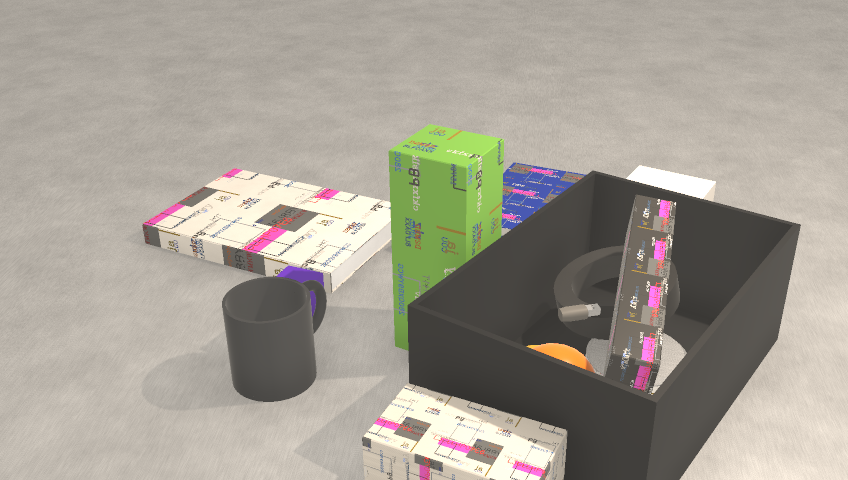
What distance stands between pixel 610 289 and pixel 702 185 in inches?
7.41

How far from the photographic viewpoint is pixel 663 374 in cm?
75.6

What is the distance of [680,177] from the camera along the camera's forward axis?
1.051m

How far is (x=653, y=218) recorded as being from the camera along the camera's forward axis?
31.33 inches

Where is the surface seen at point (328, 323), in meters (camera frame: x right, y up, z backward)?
(-0.092, -0.080, -0.895)

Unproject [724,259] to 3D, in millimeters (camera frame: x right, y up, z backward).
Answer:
(277, -18, -857)

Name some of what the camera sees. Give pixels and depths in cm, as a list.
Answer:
- book [274, 226]: 102.1 cm
- box [440, 209]: 76.4 cm

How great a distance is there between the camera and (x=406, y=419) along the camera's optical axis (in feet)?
2.155

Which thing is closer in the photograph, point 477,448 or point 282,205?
point 477,448

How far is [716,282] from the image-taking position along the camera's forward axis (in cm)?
87.2

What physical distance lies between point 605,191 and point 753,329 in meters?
0.207

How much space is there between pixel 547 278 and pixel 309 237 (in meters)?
0.269

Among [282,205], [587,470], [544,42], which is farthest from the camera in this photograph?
[544,42]

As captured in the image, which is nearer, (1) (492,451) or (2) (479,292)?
(1) (492,451)

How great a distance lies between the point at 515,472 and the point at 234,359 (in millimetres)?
286

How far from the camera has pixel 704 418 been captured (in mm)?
714

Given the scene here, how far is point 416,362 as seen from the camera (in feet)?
2.360

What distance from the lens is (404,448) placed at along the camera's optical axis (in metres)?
0.630
